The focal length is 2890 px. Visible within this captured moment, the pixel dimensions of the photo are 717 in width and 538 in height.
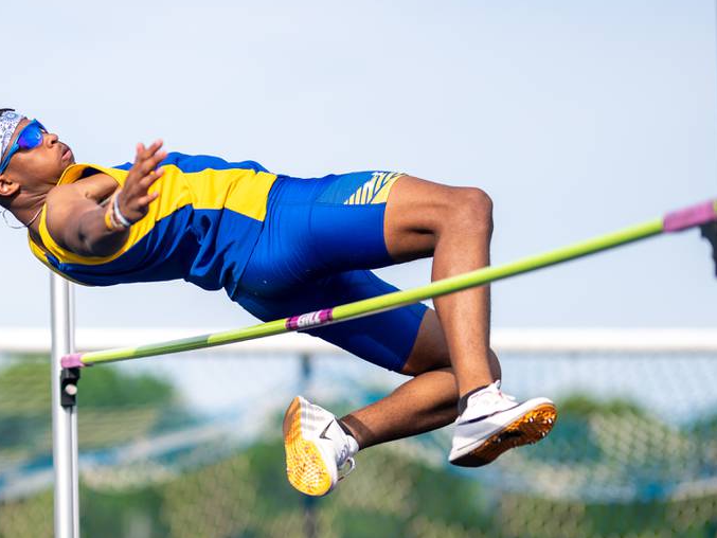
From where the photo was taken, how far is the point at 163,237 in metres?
7.42

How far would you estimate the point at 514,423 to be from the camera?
637cm

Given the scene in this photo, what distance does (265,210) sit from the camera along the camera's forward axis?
7428 mm

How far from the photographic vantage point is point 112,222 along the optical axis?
6.78 m

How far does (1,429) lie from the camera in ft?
95.1

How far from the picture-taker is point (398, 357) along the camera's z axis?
26.2 ft

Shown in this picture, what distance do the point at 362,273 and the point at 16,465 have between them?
37.8 feet

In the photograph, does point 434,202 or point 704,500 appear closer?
point 434,202

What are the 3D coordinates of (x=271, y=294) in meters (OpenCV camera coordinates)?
(-0.23, 0.07, 7.63)

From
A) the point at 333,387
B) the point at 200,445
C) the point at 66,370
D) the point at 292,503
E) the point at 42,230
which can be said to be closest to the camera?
the point at 42,230

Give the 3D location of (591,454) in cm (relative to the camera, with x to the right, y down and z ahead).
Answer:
(161, 129, 2000)

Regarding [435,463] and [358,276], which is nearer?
[358,276]

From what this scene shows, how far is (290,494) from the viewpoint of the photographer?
20.6 m

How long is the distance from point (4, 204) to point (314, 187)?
114 centimetres

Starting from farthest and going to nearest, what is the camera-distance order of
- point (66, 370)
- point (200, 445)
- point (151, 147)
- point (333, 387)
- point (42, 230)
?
1. point (200, 445)
2. point (333, 387)
3. point (66, 370)
4. point (42, 230)
5. point (151, 147)

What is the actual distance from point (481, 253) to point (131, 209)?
0.82 metres

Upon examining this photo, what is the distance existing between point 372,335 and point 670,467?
1162cm

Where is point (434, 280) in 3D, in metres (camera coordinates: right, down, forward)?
(0.18, 0.03, 6.77)

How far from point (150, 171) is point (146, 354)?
187 cm

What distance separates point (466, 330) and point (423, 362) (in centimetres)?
128

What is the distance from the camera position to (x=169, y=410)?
2347 centimetres

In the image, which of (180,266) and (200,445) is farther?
(200,445)

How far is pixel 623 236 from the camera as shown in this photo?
17.4ft
